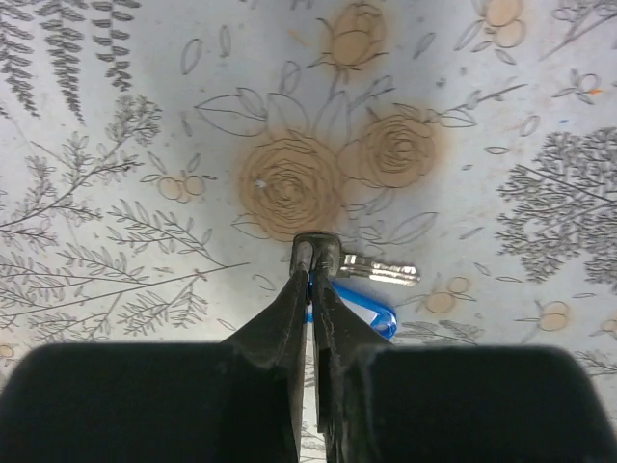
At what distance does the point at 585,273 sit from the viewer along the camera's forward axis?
0.145 m

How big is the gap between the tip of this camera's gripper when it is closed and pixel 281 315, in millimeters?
51

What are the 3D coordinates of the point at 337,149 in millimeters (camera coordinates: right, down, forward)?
(9, -31, 135)

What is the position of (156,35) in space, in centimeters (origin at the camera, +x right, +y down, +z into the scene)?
(-5.2, -6.7, 12.5)

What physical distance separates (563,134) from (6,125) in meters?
0.203

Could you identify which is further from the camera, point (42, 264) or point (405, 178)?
point (42, 264)

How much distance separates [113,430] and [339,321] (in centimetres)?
6.9

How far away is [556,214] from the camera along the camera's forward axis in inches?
5.37

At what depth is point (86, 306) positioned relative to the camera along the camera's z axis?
17.7 cm

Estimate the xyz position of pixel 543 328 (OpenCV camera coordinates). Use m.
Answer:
(0.097, 0.039, 0.157)

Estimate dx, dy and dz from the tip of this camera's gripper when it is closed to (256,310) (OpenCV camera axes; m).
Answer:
(-0.024, 0.014, 0.019)

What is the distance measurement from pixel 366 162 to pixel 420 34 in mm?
44

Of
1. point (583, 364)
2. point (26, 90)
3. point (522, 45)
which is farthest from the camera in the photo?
point (583, 364)

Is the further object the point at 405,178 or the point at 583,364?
the point at 583,364

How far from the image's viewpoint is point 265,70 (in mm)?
126

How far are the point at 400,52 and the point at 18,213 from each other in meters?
0.166

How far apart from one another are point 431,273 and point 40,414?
14.0 cm

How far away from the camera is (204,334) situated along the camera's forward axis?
17.7 cm

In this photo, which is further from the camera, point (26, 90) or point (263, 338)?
point (26, 90)

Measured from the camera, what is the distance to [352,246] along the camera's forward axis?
15.0 centimetres

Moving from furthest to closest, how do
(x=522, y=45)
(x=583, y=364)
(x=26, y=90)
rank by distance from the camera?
(x=583, y=364)
(x=26, y=90)
(x=522, y=45)

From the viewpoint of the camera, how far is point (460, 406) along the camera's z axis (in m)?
0.031

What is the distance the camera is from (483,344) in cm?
16.4

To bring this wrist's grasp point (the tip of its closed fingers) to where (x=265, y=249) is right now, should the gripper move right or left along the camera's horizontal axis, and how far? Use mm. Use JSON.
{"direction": "left", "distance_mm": 18}

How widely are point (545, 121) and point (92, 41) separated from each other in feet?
0.509

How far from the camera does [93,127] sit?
0.140 meters

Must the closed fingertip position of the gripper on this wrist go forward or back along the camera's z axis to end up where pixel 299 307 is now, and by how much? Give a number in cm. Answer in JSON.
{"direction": "back", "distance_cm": 4.2}
